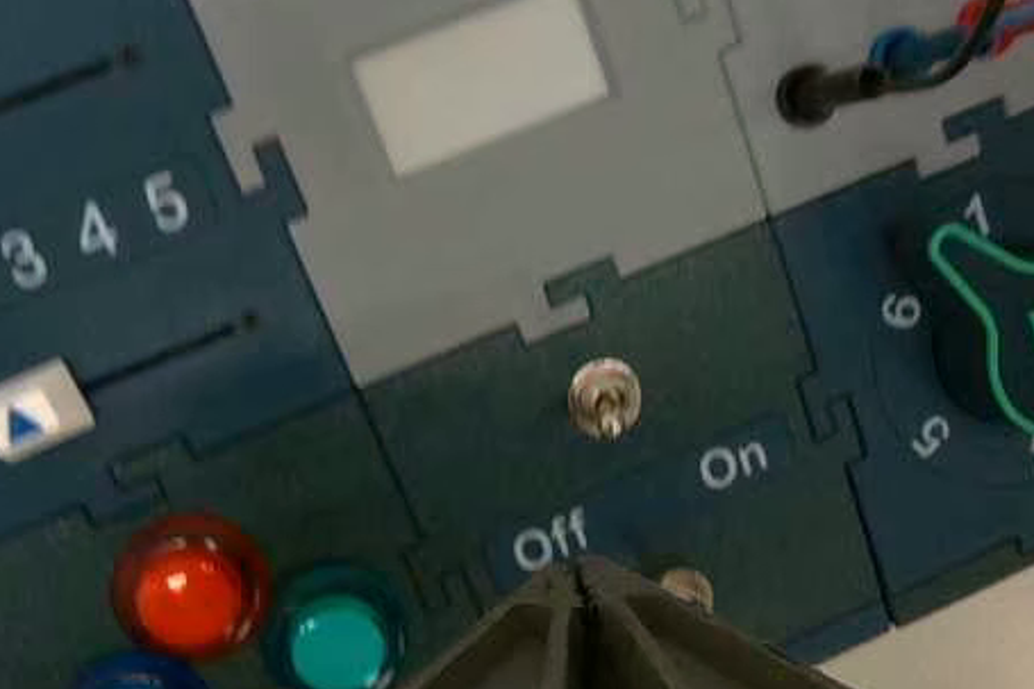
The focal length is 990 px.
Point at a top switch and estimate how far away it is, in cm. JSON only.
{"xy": [601, 396], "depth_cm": 22.1}
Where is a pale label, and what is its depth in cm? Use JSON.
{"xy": [482, 76], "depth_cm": 20.4}
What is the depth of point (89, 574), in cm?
20.9
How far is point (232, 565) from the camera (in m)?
0.208
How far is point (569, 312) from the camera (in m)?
0.217
